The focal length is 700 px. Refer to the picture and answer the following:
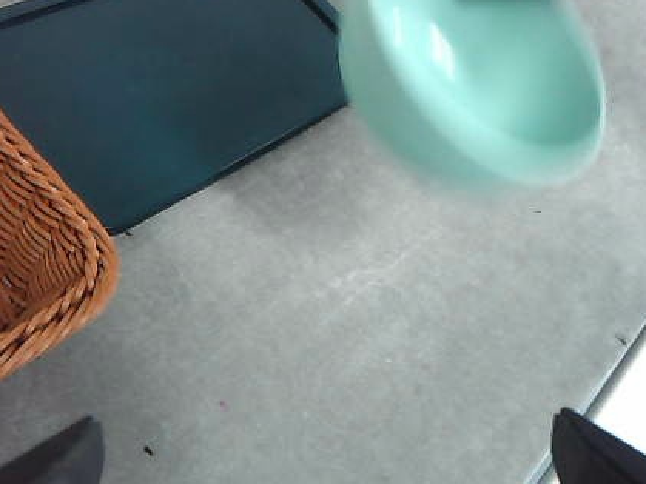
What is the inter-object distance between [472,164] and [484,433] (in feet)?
0.585

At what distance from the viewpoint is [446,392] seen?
0.410m

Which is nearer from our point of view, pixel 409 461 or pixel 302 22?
pixel 409 461

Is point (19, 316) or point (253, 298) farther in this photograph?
point (253, 298)

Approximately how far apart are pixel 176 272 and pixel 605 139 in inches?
15.16

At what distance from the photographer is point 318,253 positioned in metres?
0.431

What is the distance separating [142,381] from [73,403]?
0.112ft

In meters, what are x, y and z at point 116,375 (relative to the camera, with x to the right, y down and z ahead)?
(-0.104, 0.067, 0.352)

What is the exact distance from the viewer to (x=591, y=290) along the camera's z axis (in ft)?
1.613

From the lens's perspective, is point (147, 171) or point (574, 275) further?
point (574, 275)

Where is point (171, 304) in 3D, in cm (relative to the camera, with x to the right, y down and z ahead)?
(-8.2, 3.4, 38.1)

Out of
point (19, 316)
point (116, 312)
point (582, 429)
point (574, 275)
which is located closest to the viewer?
point (582, 429)

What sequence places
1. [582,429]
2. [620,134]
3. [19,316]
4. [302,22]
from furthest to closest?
1. [620,134]
2. [302,22]
3. [19,316]
4. [582,429]

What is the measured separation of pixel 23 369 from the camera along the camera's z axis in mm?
339

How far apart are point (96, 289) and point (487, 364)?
0.243 metres

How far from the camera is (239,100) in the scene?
1.536 ft

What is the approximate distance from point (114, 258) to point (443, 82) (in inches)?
7.74

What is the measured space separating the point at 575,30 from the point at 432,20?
73 millimetres

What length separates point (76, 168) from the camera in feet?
1.313

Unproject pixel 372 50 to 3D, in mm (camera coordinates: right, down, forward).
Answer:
(21, -81, 300)

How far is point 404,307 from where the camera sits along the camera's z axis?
432 millimetres

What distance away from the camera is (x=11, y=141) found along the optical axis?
0.329m

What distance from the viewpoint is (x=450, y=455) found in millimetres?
390
